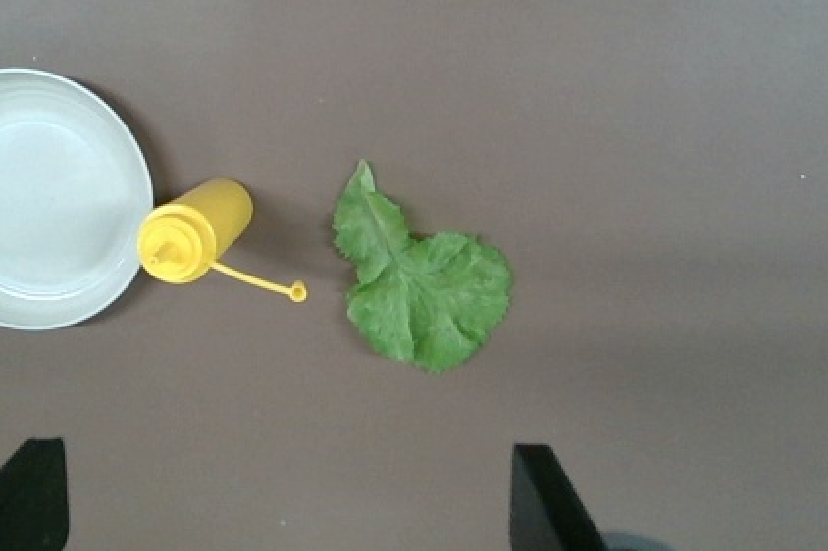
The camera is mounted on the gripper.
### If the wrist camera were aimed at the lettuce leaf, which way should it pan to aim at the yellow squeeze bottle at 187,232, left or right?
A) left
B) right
A

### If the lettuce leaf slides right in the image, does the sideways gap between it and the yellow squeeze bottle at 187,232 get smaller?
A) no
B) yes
A

